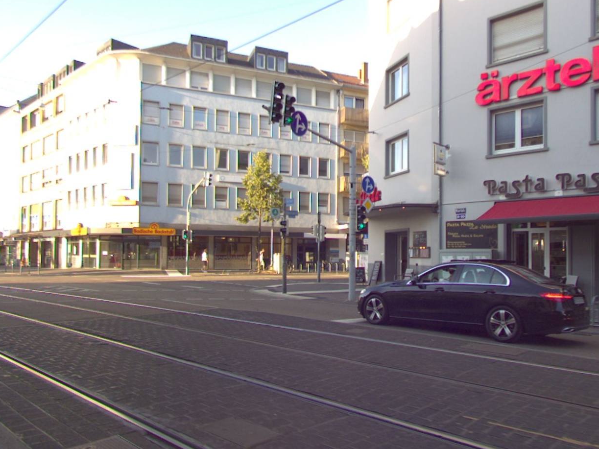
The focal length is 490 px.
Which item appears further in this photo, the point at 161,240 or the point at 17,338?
the point at 161,240

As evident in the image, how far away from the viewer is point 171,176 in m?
39.4

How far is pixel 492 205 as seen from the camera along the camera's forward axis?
16.2m

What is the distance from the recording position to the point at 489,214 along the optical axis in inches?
592

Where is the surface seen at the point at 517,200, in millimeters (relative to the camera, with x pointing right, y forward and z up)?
(7115, 15410, 783)

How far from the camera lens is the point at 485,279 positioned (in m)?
9.72

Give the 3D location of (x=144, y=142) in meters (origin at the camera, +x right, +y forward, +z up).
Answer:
(-11.80, 38.91, 6.07)

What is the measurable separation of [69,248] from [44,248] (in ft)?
26.4

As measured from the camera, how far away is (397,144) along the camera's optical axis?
851 inches

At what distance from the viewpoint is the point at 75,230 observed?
39003 mm

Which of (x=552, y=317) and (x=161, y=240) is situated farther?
(x=161, y=240)

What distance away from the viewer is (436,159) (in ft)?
55.6

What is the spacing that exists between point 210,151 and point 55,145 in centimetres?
1748

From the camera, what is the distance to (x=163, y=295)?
17.7 m

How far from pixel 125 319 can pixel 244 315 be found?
255 cm

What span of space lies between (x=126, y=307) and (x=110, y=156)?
93.2 feet

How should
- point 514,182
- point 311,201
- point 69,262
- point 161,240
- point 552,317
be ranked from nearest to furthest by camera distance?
1. point 552,317
2. point 514,182
3. point 161,240
4. point 311,201
5. point 69,262

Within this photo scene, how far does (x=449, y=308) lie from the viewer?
354 inches

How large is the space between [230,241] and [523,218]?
122 feet

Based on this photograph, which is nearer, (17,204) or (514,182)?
(514,182)

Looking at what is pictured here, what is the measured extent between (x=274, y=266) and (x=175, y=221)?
8.48 m

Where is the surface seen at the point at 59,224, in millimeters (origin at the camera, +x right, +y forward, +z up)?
(-22012, 47171, -83)

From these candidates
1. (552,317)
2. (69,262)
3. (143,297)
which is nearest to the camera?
(552,317)
